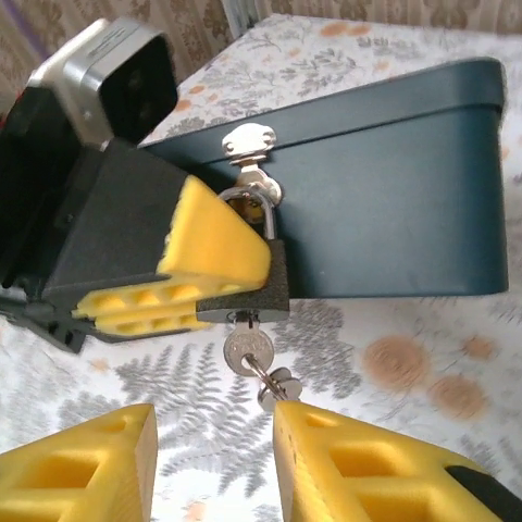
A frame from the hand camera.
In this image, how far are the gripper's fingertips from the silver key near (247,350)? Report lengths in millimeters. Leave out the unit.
46

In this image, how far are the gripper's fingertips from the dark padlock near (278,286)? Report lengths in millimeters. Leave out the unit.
61

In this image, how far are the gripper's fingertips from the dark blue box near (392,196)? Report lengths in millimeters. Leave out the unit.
98

